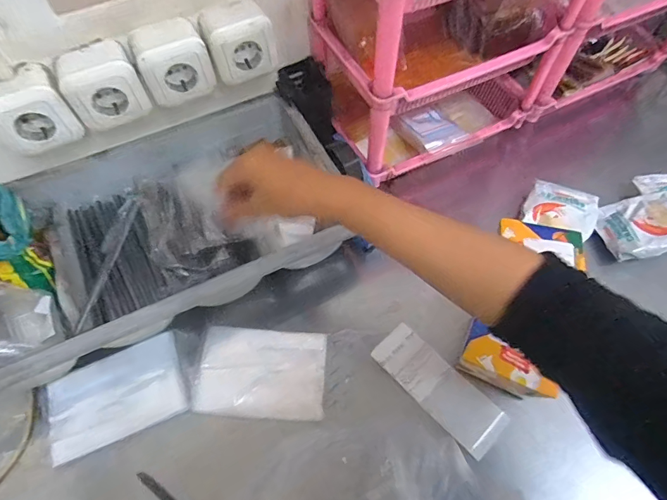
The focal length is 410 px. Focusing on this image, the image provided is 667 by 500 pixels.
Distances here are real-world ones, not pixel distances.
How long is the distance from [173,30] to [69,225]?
0.982 ft

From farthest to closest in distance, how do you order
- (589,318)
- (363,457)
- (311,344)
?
1. (311,344)
2. (363,457)
3. (589,318)

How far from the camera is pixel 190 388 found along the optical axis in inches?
19.35

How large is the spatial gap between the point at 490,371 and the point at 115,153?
56.6 centimetres

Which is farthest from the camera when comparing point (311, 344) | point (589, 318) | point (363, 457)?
point (311, 344)

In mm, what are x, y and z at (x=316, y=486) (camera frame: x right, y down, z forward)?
(-19, 253, 437)

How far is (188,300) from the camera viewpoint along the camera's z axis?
0.51m

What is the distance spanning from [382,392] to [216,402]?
200 mm

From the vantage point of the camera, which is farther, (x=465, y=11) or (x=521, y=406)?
(x=465, y=11)

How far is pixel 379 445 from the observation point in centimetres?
47.4

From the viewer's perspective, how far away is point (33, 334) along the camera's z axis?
1.704 ft

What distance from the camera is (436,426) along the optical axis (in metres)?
0.48

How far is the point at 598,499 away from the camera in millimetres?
416

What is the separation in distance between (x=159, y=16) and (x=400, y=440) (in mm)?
565

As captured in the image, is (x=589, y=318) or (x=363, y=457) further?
(x=363, y=457)

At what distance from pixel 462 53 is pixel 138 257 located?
53.6cm

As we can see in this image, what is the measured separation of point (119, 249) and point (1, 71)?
22.5cm

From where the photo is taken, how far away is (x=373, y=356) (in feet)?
1.70

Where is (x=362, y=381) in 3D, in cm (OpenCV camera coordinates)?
(3.6, 16.2, 50.4)

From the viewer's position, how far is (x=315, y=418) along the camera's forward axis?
475 millimetres

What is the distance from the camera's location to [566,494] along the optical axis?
43.2cm

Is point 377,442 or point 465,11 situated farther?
point 465,11

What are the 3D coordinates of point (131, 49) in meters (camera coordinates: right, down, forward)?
(-0.236, -0.235, 0.478)
